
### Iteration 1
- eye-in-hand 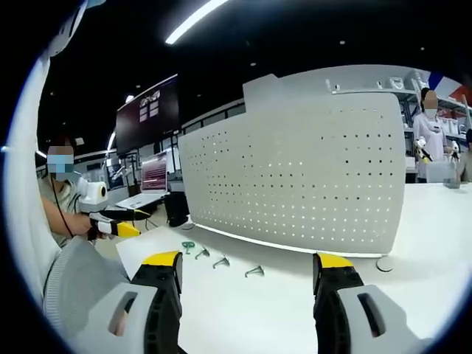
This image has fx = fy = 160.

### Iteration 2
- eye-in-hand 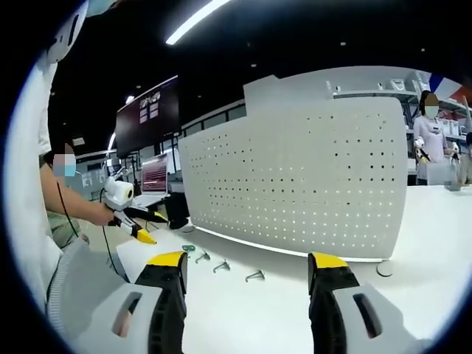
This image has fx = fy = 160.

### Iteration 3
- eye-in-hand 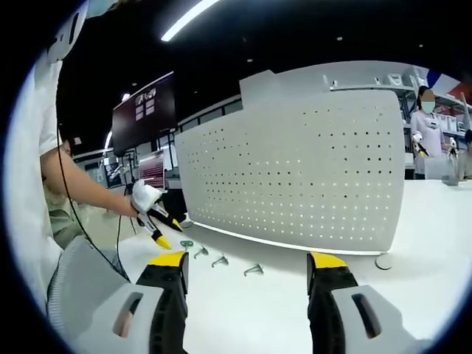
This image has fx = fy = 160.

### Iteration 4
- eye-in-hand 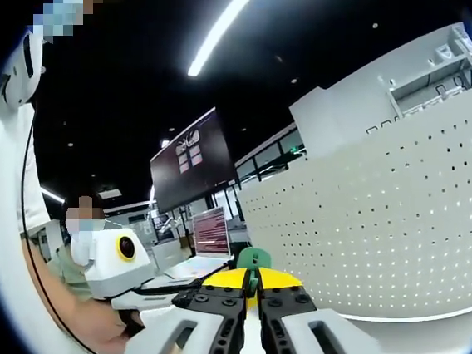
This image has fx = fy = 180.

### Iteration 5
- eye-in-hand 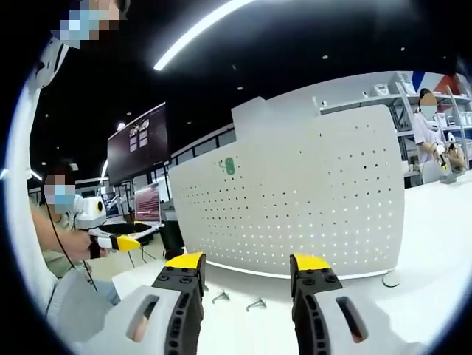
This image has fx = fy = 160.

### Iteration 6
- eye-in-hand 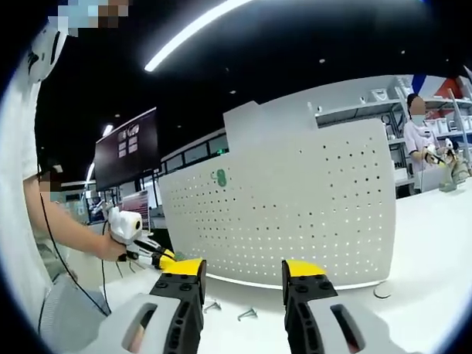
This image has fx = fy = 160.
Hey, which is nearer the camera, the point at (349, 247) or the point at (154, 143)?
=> point at (349, 247)
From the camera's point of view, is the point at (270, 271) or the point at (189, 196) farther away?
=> point at (189, 196)
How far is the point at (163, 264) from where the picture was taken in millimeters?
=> 301
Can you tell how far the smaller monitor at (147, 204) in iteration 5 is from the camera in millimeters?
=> 818
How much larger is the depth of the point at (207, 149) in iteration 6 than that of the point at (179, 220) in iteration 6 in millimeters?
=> 3798
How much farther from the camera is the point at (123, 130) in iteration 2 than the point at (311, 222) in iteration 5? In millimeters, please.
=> 464
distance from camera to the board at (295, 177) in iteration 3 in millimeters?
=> 339
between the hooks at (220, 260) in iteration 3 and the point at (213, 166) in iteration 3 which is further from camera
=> point at (213, 166) in iteration 3
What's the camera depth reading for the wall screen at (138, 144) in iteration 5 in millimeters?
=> 719
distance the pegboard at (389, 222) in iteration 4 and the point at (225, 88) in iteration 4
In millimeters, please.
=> 2673
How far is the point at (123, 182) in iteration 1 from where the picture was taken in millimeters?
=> 3654
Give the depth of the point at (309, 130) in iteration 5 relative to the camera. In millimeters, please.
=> 286
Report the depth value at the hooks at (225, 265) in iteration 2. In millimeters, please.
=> 367
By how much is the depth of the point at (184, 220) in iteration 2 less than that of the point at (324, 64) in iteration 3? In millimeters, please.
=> 1287
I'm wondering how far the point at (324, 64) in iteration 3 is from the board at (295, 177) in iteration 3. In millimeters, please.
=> 2997
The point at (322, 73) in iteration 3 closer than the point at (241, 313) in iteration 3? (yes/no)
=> No
